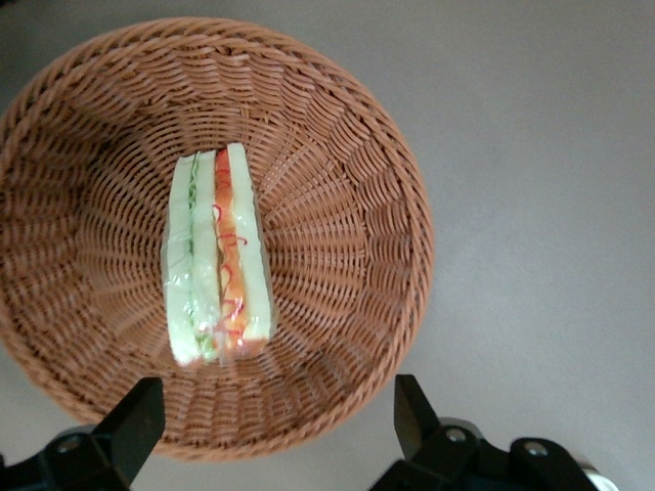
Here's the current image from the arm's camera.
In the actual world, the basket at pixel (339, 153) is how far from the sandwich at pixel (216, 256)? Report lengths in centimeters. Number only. 12.0
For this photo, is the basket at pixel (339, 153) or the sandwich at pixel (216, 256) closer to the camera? sandwich
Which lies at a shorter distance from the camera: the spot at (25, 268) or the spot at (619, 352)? spot at (25, 268)
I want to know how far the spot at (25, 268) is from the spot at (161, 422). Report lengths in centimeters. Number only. 19.3
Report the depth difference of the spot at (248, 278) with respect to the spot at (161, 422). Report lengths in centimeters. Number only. 6.2
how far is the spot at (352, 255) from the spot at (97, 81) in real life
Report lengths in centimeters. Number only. 19.9
